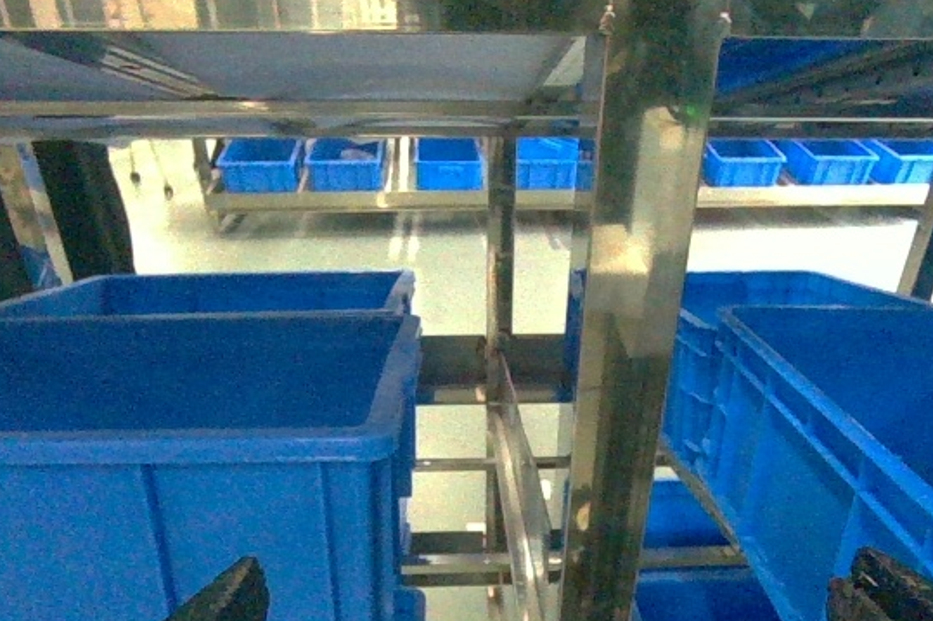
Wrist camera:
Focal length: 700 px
[request] Is the ribbed dark blue crate @ 113,459 still farther away than 4 in along the line the tool tip is pointing?
[reply] Yes.
[request] Exercise: find the lateral displacement from the fingertips to the ribbed dark blue crate @ 113,459.
[reply] 8.2 in left.
